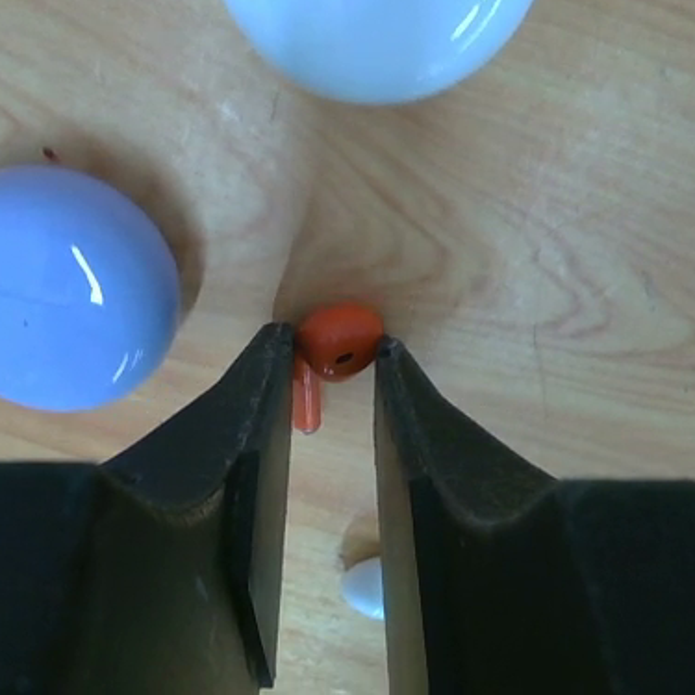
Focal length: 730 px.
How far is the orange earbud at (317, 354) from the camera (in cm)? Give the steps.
True size ≈ 1.3 cm
Edges: (296, 337), (345, 377)
Size in pixels = sqrt((345 - 296)^2 + (377 - 337)^2) = 63 px
Depth = focal length * true size / size in pixels = 730 * 1.3 / 63 = 15.1 cm
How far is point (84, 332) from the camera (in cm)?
13.2
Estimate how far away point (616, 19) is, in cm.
11.9
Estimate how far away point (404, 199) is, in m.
0.137
